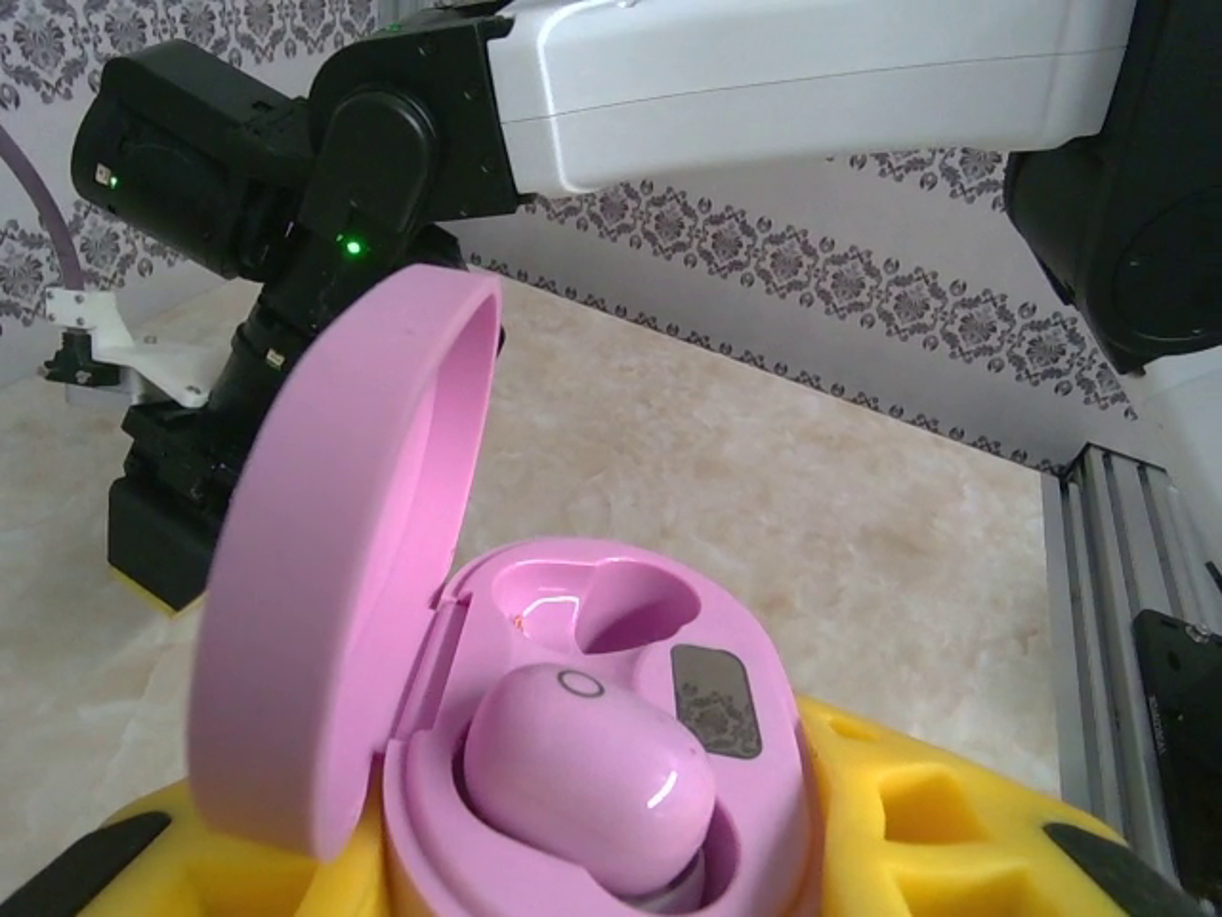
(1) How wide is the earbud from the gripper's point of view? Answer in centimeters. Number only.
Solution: 1.4
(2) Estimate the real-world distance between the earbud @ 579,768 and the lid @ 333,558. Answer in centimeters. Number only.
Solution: 2.5
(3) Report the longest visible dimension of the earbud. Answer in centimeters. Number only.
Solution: 2.1
